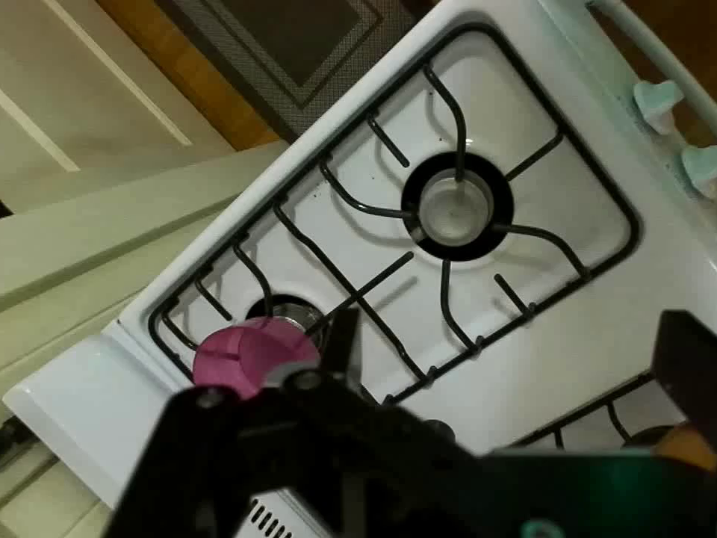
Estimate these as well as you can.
sensor-to-point (432, 267) distance (cm)	48.7
point (240, 308)/point (28, 281) farther from lens	point (28, 281)
farther object (point (143, 136) | point (494, 122))	point (143, 136)
measured depth of point (387, 261) (cm)	49.7
measured depth of point (28, 108) (cm)	101.5
point (494, 122) to point (387, 261) straight line (cm)	15.3
